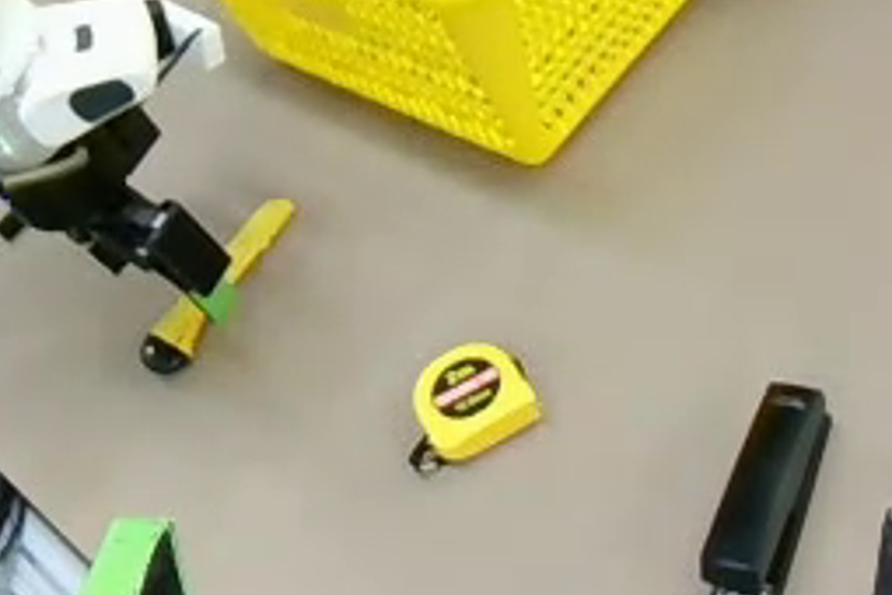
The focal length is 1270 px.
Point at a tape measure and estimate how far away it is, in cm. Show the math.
Pixel: (470, 397)
Edges: (422, 423), (522, 373)
Apparent span = √((522 − 422)² + (423 − 373)²) = 112 px
Actual span ≈ 6.0 cm
Depth = focal length × actual span / apparent span = 1270 × 6.0 / 112 = 68.0 cm
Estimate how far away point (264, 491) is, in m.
0.69
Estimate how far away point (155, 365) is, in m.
0.75
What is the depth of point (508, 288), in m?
0.73
